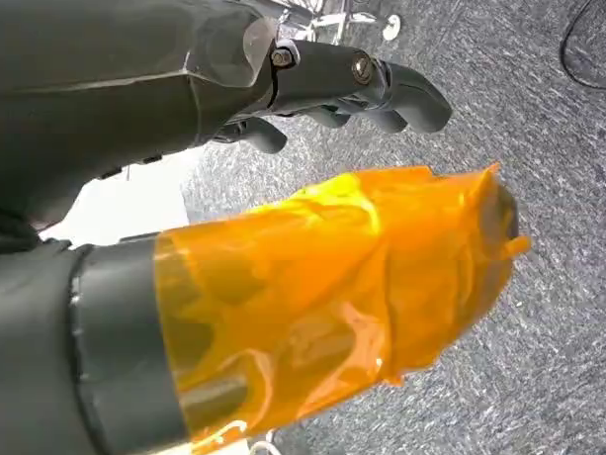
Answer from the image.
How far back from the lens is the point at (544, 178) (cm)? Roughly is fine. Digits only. 56
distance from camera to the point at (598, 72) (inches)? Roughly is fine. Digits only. 20
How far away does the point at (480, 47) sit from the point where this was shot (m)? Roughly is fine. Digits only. 0.65
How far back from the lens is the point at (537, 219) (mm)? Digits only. 570
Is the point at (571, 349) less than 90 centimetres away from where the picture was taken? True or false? True
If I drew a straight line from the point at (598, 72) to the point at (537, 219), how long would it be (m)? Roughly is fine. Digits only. 0.20
